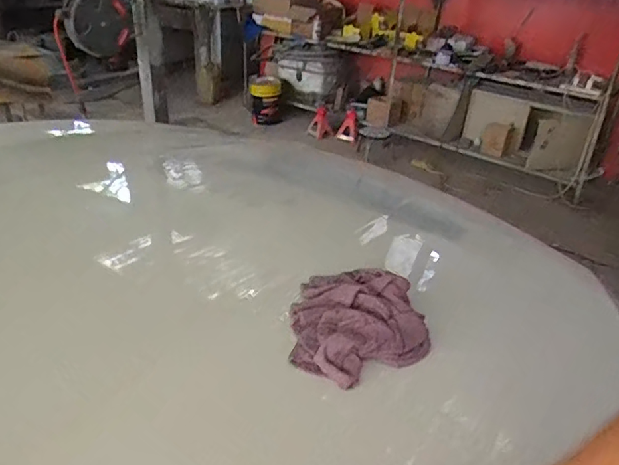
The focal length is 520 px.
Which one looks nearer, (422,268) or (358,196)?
(358,196)

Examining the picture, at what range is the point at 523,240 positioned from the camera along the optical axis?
3.616 ft

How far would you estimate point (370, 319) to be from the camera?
605mm

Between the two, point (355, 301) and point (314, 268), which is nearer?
point (355, 301)

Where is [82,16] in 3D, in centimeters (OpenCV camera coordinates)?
(-108.4, -102.7, 247.4)

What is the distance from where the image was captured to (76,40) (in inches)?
98.70

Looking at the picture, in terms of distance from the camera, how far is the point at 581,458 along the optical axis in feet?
1.238

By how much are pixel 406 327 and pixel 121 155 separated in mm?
985

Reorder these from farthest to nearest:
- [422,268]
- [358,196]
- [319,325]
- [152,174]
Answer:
[422,268]
[152,174]
[358,196]
[319,325]

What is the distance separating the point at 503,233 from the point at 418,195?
19.9 centimetres

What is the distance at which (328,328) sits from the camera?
1.993ft

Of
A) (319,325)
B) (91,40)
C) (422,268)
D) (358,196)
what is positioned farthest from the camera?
(91,40)

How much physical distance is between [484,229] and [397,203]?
0.649ft

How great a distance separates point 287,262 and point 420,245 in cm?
42.2

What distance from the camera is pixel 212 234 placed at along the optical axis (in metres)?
1.399

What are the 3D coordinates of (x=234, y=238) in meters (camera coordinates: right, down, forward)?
(-0.201, 0.015, 1.384)

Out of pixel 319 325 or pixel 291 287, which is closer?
pixel 319 325

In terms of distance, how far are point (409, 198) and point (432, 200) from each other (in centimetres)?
5.1

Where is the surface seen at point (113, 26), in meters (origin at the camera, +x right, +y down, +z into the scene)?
(-0.989, -1.043, 2.625)

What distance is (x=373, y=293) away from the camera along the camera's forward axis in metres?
0.644

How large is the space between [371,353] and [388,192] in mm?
661

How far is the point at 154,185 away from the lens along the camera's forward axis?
1.354 metres

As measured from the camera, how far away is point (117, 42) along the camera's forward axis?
2659 millimetres
